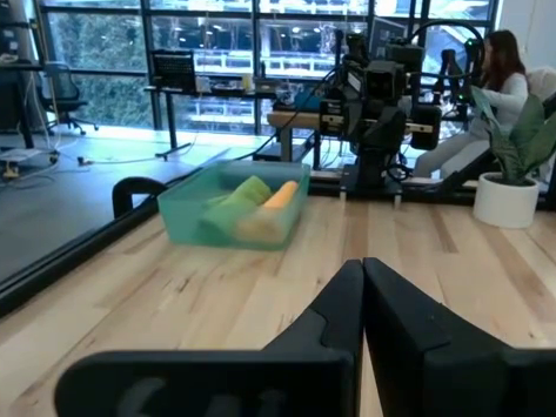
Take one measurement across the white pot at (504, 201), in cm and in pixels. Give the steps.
Actual size ≈ 9.5 cm
Edges: (477, 195), (535, 208)
Size in the image = √((535 − 477)² + (208 − 195)²) = 59 px
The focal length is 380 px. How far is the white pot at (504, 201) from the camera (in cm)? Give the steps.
Depth = focal length × actual size ÷ size in the image = 380 × 9.5 ÷ 59 = 61.2 cm
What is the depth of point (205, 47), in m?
3.491
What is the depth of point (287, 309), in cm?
39.8
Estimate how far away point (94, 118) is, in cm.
390.8
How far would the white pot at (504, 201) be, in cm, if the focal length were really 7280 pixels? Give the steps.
Depth = focal length × actual size ÷ size in the image = 7280 × 9.5 ÷ 59 = 1172.2 cm
